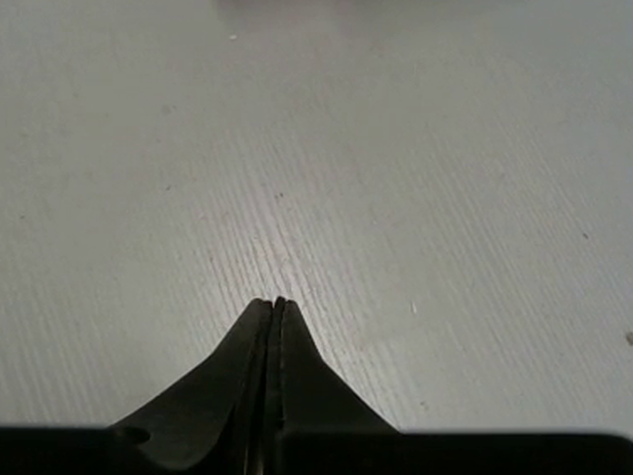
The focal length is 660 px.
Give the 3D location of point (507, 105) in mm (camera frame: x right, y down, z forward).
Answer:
(103, -71, 359)

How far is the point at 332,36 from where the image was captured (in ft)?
1.160

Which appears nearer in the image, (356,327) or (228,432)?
(228,432)

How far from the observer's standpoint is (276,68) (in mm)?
342

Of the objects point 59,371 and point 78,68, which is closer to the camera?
point 59,371

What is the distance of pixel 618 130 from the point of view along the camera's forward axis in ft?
1.201

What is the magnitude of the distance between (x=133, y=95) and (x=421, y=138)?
147mm

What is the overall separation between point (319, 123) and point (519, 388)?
0.528 feet

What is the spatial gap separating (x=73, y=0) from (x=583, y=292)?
29.8 centimetres

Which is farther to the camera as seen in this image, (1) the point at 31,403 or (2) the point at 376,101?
(2) the point at 376,101

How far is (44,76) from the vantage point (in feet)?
1.045

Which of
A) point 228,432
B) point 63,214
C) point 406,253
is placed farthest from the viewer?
point 406,253

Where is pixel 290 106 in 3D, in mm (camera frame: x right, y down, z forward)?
(-13, -66, 336)

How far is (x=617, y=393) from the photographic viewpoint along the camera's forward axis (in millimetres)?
317

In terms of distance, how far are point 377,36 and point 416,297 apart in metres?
0.145

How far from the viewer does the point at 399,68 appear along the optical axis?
1.163 ft

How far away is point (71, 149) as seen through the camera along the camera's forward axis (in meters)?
0.309

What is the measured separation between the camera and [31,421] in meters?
0.269

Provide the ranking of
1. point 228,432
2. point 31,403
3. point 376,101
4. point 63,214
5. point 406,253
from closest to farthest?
point 228,432 → point 31,403 → point 63,214 → point 406,253 → point 376,101

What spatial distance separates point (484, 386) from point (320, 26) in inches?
8.00

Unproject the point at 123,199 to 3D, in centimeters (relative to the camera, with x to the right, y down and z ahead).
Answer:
(-9.0, -1.8, 30.6)

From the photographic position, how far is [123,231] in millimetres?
301

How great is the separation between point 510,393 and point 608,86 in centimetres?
18.7
